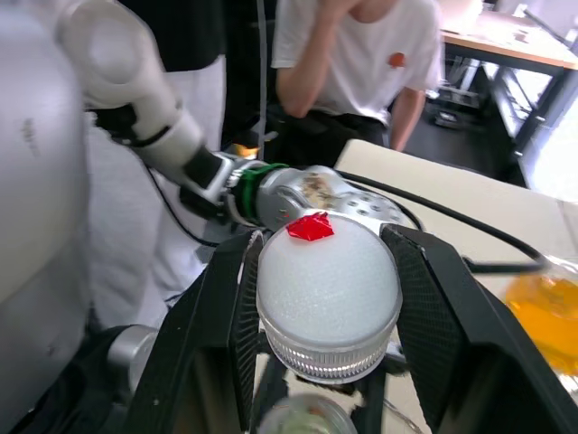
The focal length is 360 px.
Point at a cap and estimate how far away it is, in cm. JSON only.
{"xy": [328, 294], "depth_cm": 8.5}
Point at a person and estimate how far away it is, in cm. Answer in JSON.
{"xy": [357, 45], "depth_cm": 91.0}
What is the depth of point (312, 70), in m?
0.910
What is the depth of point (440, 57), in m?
0.938
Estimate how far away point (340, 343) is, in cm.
8.1
